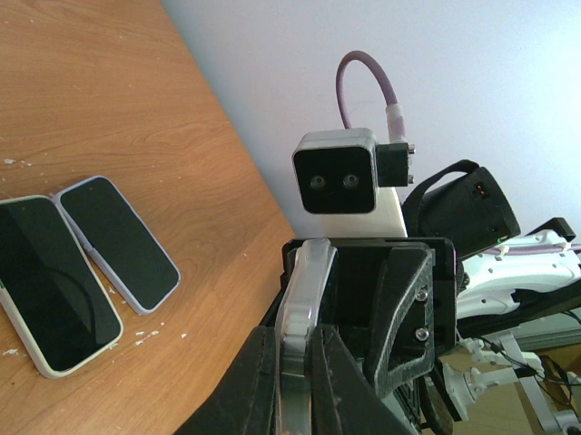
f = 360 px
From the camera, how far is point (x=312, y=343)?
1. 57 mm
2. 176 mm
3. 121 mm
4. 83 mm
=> 4. 83 mm
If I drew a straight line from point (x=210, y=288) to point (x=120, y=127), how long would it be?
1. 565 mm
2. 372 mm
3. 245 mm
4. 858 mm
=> 3. 245 mm
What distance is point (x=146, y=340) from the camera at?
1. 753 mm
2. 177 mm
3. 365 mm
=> 3. 365 mm
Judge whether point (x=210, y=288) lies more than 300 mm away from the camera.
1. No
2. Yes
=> 2. Yes
